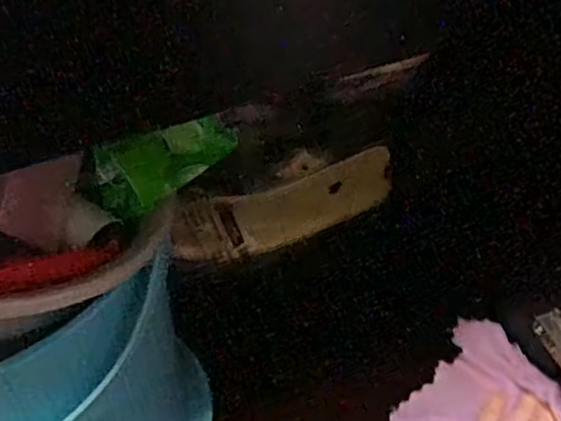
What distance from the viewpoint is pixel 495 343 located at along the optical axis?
0.651 m

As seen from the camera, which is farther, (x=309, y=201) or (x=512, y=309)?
(x=309, y=201)

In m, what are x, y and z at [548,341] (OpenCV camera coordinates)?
(0.226, 0.110, 0.563)

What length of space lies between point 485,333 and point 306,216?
0.769ft

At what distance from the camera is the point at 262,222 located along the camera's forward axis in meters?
0.744

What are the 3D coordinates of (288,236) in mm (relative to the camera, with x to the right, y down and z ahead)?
(9, 30, 768)

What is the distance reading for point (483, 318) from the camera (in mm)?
676

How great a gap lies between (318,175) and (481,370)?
0.870 feet

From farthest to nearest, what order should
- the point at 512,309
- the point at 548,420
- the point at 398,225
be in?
the point at 398,225
the point at 512,309
the point at 548,420

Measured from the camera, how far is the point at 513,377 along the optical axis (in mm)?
614

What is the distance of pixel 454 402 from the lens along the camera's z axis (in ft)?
1.996

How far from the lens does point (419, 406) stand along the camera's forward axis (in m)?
0.612

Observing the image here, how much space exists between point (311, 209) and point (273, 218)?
0.047 m

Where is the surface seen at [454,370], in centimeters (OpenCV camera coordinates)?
(16.7, 15.3, 63.6)

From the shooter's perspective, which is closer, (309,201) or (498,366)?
(498,366)

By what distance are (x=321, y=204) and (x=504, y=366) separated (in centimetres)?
26.3

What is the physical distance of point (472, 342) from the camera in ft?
2.160

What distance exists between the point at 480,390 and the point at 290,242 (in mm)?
269

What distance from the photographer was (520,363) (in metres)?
0.624

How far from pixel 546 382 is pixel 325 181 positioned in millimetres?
307

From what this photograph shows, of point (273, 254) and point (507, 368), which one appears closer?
point (507, 368)

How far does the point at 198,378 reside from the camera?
24.15 inches

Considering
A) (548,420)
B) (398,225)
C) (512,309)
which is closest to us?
(548,420)
